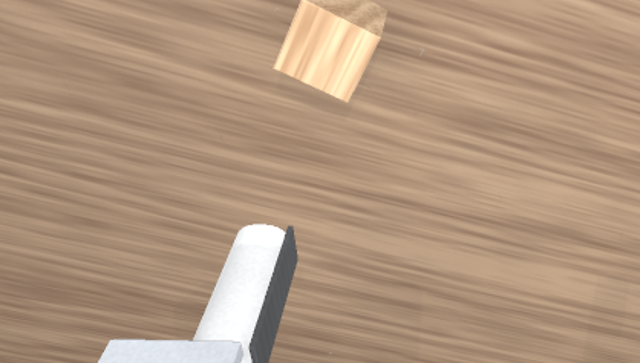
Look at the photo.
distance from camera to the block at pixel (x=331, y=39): 226 mm.
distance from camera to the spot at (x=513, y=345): 343 mm.
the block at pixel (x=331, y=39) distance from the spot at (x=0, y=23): 141 mm.
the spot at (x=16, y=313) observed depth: 388 mm.
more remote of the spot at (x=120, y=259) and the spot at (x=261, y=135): The spot at (x=120, y=259).
